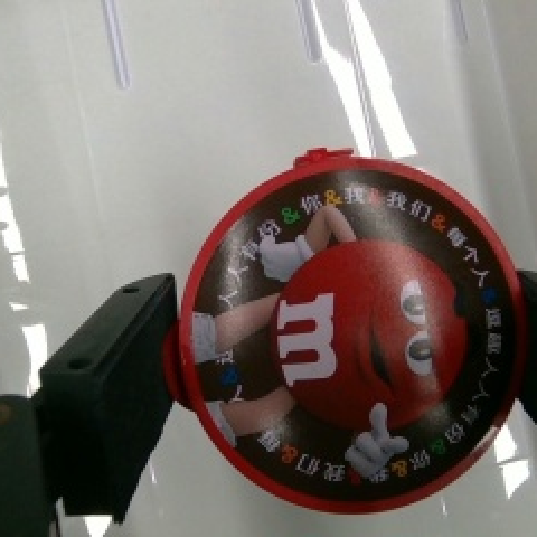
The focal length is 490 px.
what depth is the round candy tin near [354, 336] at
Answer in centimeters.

8.5cm

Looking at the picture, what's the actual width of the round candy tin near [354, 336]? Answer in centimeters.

5.4cm

